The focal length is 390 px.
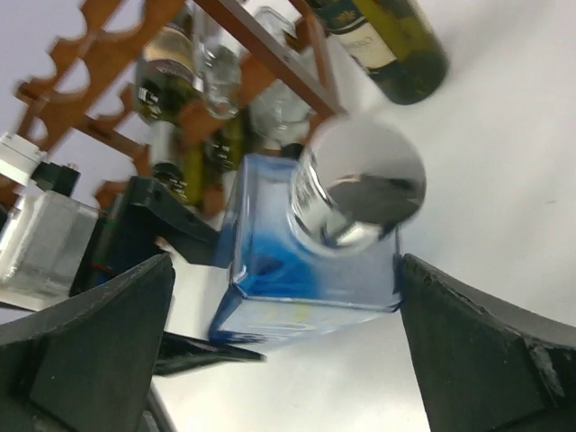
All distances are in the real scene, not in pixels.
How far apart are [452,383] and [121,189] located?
1.610ft

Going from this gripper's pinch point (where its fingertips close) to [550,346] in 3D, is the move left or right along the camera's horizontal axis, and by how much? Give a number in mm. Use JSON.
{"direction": "right", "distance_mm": 45}

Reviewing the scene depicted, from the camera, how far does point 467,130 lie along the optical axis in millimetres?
357

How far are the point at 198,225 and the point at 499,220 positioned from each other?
232 millimetres

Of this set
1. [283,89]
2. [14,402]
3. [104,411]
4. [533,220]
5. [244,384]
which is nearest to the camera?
[14,402]

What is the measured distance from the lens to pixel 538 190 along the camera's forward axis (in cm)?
29.5

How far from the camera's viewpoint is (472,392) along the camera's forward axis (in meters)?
0.087

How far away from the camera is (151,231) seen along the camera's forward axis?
0.245 meters

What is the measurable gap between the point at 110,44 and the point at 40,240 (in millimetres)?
252

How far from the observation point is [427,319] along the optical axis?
0.378ft

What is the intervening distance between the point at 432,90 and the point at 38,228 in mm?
369

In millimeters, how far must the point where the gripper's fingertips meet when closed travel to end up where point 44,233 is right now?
102

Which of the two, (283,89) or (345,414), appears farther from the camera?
(283,89)

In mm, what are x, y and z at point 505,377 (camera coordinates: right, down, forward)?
(42, 31, 75)

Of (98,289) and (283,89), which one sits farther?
(283,89)

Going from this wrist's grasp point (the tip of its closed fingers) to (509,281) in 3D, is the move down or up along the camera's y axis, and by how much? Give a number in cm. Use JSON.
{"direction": "down", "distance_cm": 3.1}

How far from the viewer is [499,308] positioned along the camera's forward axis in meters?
0.091

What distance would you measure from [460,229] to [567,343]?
278 mm

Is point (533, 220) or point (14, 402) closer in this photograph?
point (14, 402)

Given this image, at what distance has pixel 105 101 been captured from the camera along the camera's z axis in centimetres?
78.7

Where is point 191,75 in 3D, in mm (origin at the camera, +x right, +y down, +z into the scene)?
(-117, -171, 471)

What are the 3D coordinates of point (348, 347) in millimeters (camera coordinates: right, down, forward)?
(55, 119, 350)

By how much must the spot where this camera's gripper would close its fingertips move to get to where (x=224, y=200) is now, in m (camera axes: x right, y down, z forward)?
(-0.087, -0.039, 0.396)

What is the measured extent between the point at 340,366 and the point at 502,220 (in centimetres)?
18.5

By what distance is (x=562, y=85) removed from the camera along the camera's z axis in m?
0.315

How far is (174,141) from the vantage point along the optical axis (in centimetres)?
44.1

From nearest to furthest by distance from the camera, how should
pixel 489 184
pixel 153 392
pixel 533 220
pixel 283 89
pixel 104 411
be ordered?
pixel 104 411
pixel 533 220
pixel 489 184
pixel 283 89
pixel 153 392
